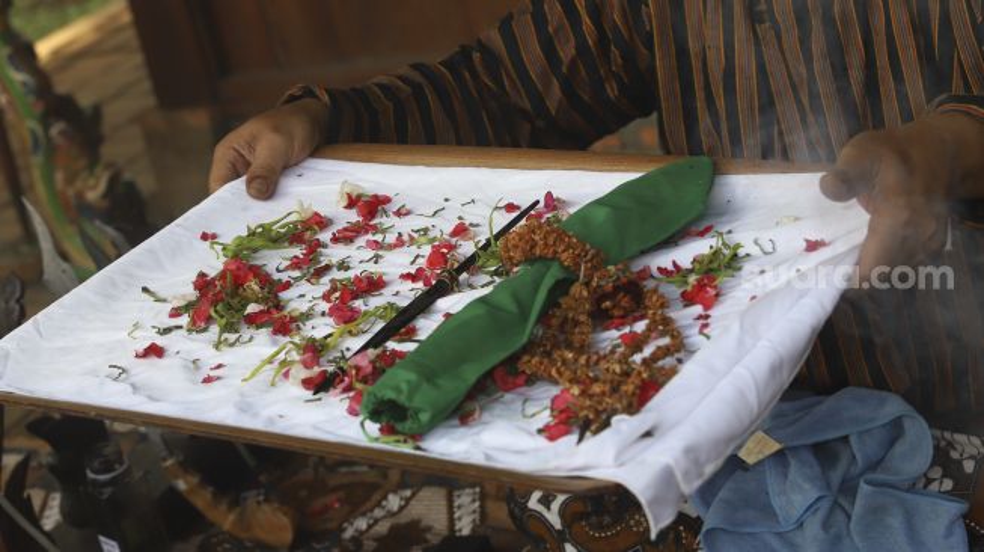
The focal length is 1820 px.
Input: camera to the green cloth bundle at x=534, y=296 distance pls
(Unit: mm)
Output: The camera is 1348 millimeters from the green cloth bundle at x=534, y=296.
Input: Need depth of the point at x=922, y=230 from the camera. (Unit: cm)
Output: Close to 134.8 centimeters.
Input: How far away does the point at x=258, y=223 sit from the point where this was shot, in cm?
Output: Approximately 161.0 centimeters.
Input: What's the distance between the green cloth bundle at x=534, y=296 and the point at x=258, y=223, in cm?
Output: 35.9 centimeters or so.
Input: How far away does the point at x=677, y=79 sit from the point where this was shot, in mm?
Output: Roughly 1803 millimeters from the viewpoint.
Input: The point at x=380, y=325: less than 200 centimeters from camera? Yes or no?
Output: yes
